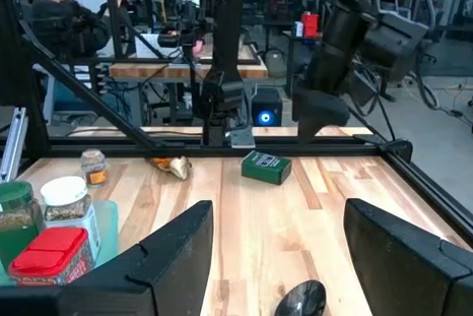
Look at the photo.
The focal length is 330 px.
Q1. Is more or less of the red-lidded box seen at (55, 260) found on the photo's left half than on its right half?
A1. More.

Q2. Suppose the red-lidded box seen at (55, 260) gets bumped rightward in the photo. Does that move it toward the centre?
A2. Yes.

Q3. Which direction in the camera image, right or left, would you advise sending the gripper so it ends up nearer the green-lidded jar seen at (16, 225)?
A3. Left.

